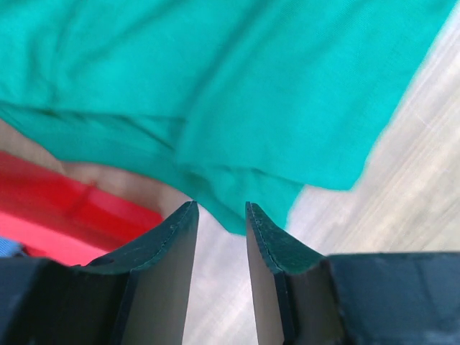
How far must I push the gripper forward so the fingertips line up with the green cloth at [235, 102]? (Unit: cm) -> 7.4
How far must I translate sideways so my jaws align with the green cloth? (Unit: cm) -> right 0.8
